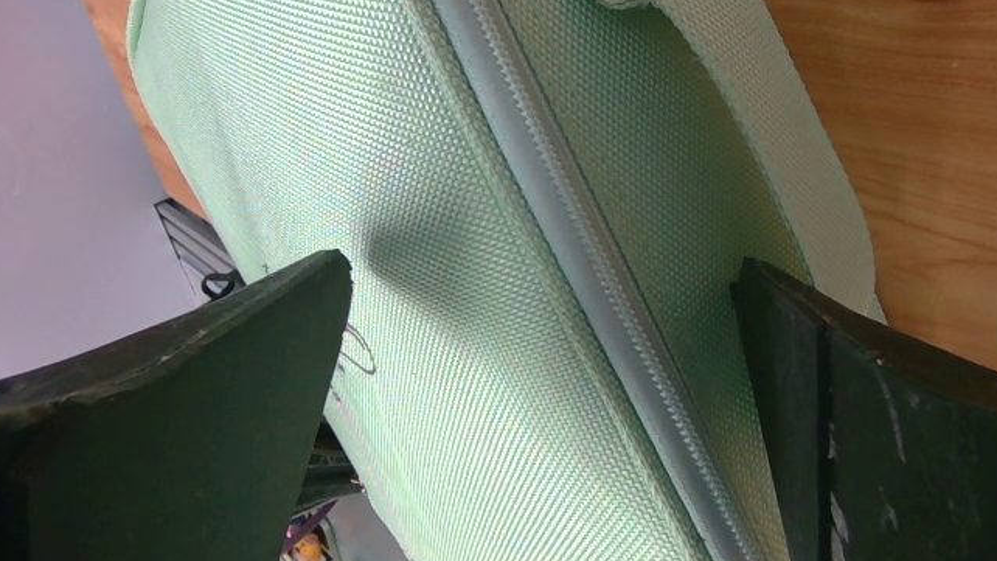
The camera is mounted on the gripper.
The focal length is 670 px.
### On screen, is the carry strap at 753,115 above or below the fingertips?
The carry strap at 753,115 appears above the fingertips in the image.

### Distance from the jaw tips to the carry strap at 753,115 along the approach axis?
The approach-axis offset between the TCP and the carry strap at 753,115 is 1.2 cm.

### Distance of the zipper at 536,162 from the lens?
From the viewpoint of this photo, the zipper at 536,162 is 11.7 cm away.

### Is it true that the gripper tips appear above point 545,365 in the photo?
Yes.

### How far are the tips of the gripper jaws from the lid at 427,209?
From the fingertips, the distance to the lid at 427,209 comes to 2.9 cm.

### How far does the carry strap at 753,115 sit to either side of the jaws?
The off-center distance of the carry strap at 753,115 from the gripper centerline is 4.2 cm right.

